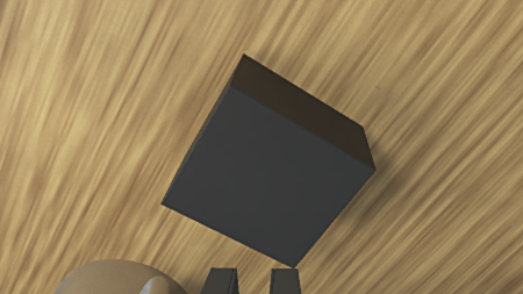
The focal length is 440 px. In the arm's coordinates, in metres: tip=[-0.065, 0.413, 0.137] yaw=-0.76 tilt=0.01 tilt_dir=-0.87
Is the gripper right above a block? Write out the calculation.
Block: pixel (271, 165)
Spot straight below the gripper: (271, 157)
Offset right in the image: about 0.000 m
Offset up in the image: about -0.004 m
Image right, in the arm's axes = (cos(yaw), sin(yaw)) = (cos(-0.76), sin(-0.76)) = (0.725, -0.689)
Image up, in the arm's axes = (-sin(yaw), cos(yaw)) = (0.689, 0.725)
Move = offset right * image right + offset up * image up = 0.000 * (0.725, -0.689) + (-0.004) * (0.689, 0.725) = (-0.003, -0.003) m
Target = tip + move = (-0.065, 0.413) + (-0.003, -0.003) = (-0.068, 0.410) m
Distance to move = sqrt((-0.003)^2 + (-0.003)^2) = 0.004 m
Lined up (within 0.02 m)? 0.004 < 0.02, so yes
